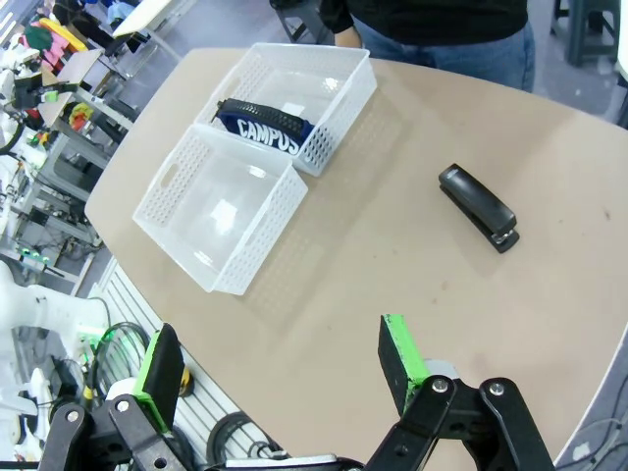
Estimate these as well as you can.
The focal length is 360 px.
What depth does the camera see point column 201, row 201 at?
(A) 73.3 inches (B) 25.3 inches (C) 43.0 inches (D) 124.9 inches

(B)

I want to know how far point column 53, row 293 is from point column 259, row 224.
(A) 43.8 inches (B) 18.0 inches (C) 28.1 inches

(C)

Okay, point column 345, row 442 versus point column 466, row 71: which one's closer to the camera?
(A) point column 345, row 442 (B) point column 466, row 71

(A)

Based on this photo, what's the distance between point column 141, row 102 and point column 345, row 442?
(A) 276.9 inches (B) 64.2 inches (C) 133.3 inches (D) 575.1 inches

(C)

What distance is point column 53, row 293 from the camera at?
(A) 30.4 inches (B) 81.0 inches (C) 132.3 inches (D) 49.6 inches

(A)

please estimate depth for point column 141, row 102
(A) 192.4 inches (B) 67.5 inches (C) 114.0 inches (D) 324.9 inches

(C)

